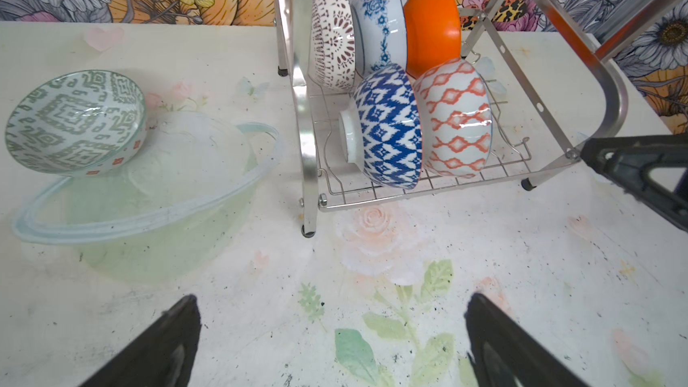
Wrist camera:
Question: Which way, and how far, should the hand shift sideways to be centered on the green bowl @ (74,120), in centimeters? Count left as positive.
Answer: +29.2

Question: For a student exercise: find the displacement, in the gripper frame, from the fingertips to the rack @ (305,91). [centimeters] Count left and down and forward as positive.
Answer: [+1.9, -3.8, +14.0]

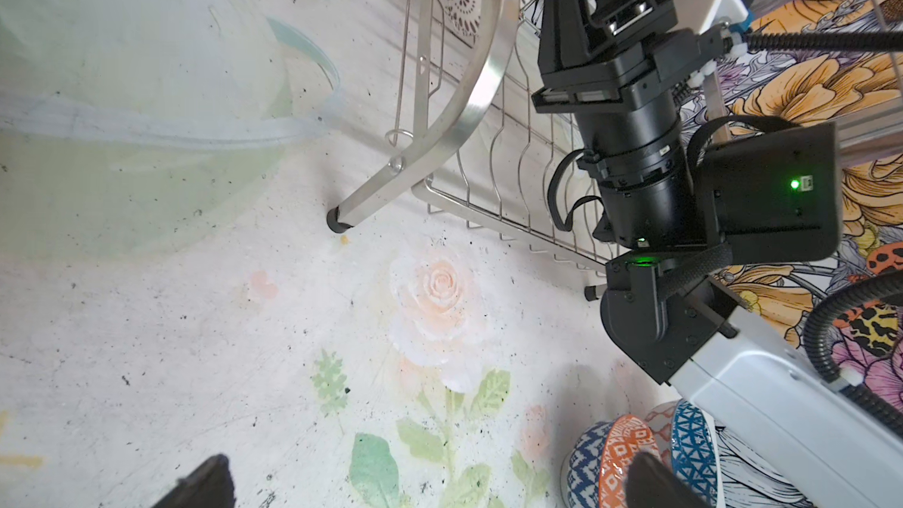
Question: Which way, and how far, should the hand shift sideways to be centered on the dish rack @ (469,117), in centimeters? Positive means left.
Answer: -1.8

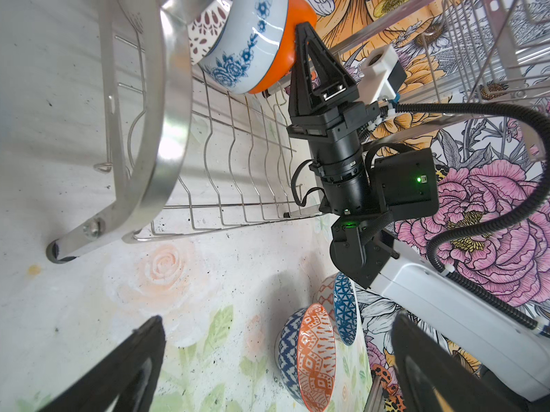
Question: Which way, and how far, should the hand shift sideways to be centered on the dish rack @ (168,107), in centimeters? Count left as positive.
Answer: +3.5

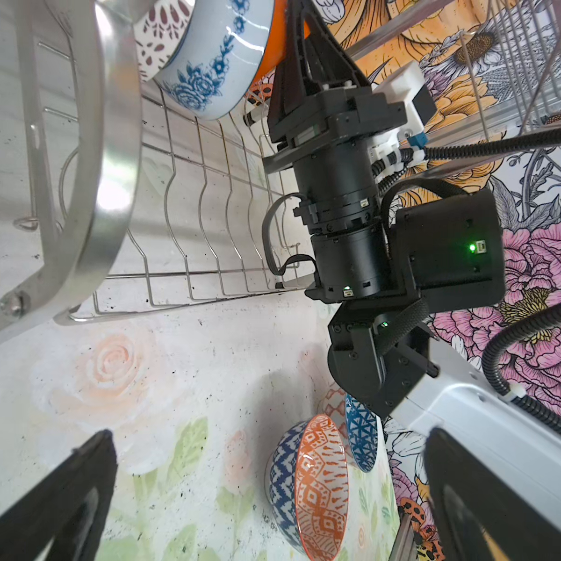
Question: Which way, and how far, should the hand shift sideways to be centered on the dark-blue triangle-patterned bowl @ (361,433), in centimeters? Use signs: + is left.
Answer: -13.5

